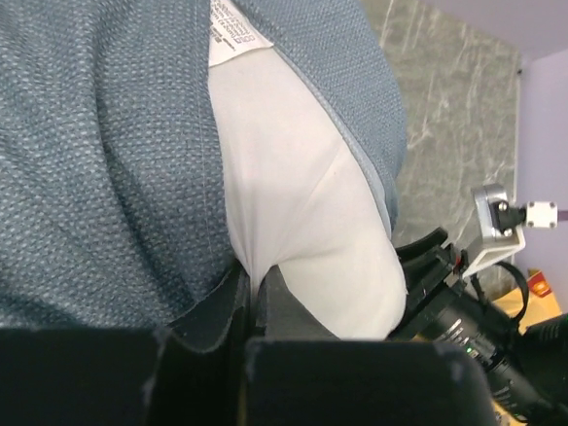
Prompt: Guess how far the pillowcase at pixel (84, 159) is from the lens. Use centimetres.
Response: 11.9 centimetres

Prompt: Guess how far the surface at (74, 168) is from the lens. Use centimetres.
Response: 11.8 centimetres

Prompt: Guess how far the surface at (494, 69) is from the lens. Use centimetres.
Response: 67.5 centimetres

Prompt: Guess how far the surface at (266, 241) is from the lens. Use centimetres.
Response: 14.0 centimetres

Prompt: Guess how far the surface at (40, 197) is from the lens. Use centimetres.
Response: 11.5 centimetres

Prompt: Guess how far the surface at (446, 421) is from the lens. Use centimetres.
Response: 2.9 centimetres

